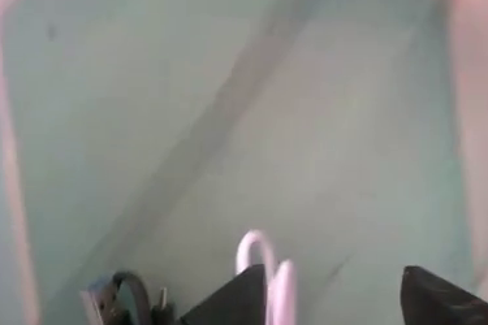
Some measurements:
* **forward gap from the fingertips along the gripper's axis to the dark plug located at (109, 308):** 0.016 m
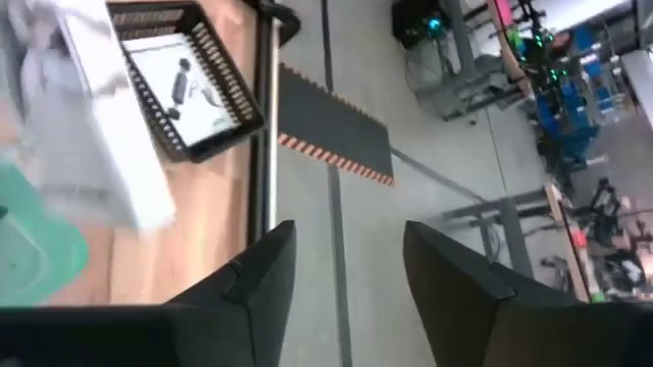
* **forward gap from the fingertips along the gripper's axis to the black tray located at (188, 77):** 0.271 m
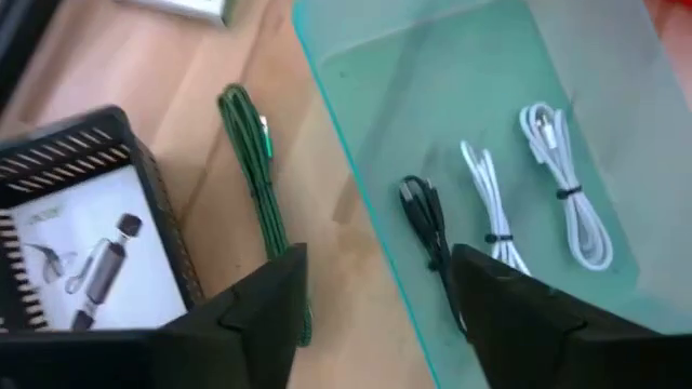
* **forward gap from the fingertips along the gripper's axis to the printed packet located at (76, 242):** 0.090 m
